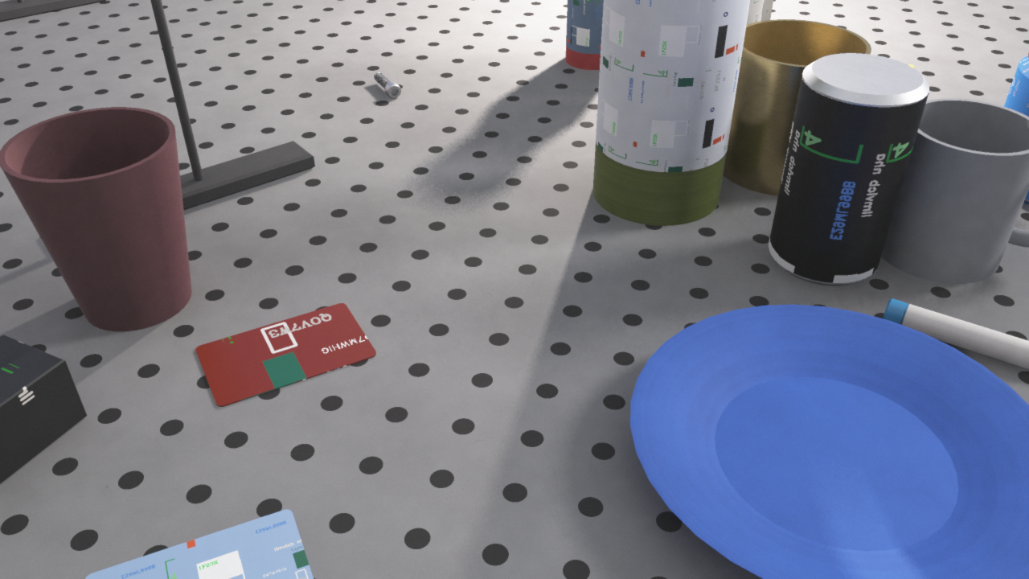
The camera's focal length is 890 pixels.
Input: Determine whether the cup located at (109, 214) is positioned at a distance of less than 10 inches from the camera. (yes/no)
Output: no
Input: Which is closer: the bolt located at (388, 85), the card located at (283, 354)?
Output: the card
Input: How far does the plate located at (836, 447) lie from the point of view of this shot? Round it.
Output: about 16 inches
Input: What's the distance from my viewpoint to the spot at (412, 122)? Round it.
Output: about 28 inches
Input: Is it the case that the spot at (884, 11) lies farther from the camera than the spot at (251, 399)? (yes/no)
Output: yes
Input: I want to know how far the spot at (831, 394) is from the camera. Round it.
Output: about 18 inches
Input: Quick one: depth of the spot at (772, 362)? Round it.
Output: about 18 inches
